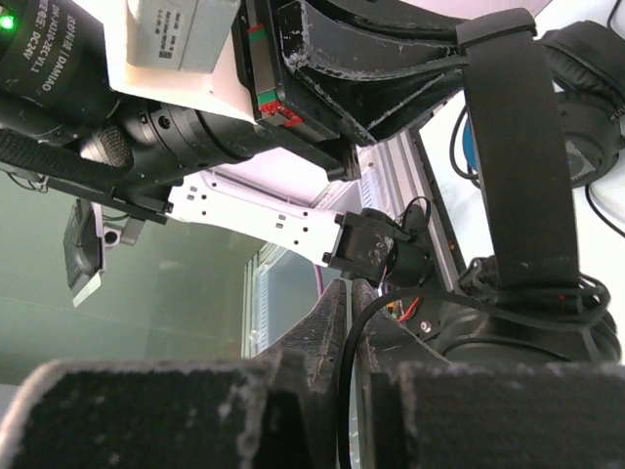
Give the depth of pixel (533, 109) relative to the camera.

0.113 m

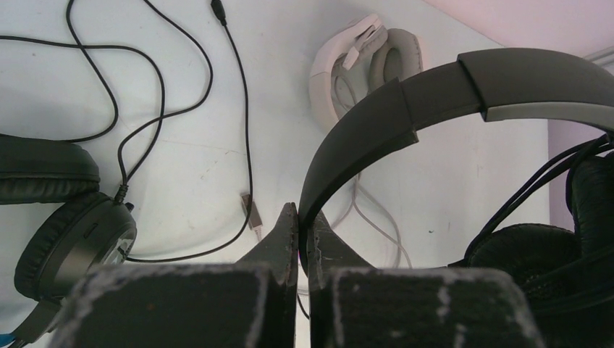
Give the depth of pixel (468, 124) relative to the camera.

0.630 m

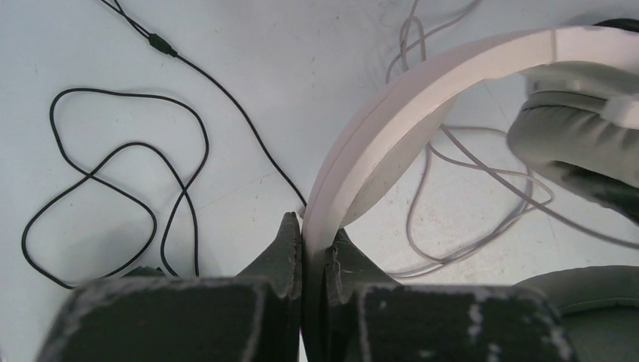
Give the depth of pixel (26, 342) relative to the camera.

0.385 m

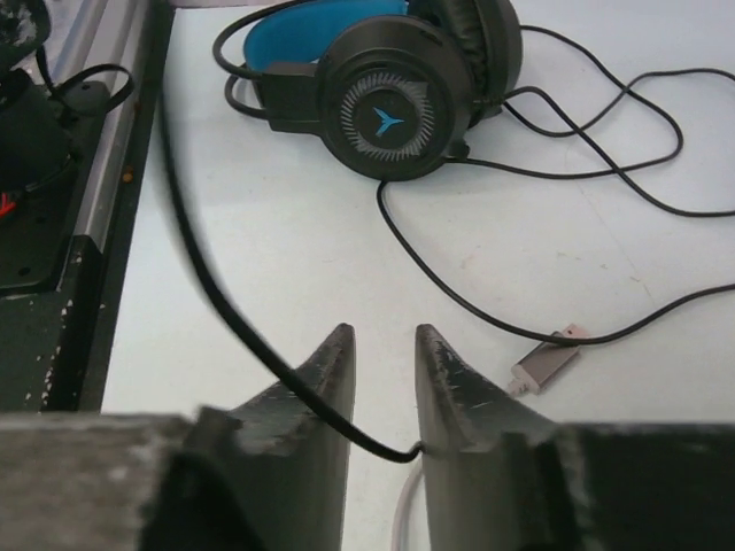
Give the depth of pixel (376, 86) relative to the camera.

0.280 m

